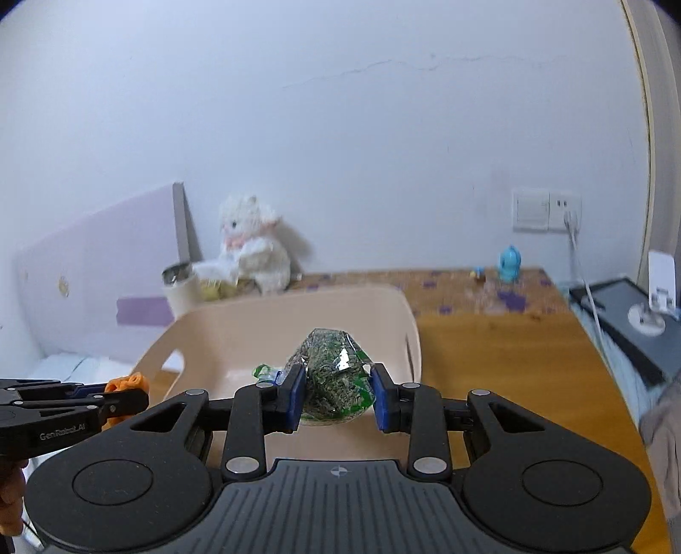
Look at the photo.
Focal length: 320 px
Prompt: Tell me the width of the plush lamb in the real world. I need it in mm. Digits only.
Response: 134

